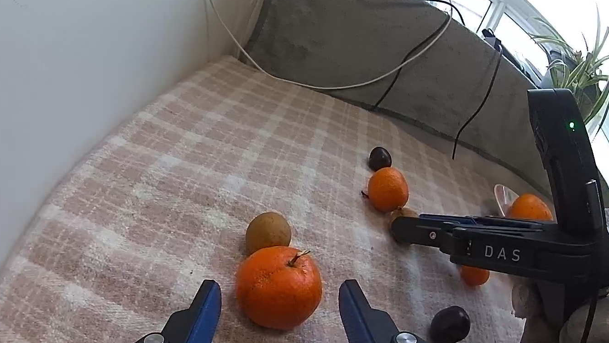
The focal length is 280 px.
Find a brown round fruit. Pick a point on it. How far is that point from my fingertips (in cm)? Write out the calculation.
Where the fingertips would meet: at (280, 287), depth ≈ 13.1 cm
Brown round fruit: at (268, 232), depth ≈ 15.1 cm
Ahead = object depth − fingertip depth = 15.1 − 13.1 = 2.0 cm
Right of the fingertips ≈ -0.6 cm
Down from the fingertips ≈ -2.5 cm
Straight-line distance = √(ahead² + right² + down²) = √(2.0² + (-0.6)² + (-2.5)²) = 3.3 cm
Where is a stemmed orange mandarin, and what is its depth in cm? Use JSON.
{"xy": [278, 293], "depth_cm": 11.5}
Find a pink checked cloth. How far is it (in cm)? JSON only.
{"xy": [175, 165], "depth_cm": 18.8}
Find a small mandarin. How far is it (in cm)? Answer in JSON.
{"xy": [473, 276], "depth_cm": 19.1}
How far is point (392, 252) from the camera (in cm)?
19.6
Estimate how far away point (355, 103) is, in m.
0.391
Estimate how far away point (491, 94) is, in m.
0.318
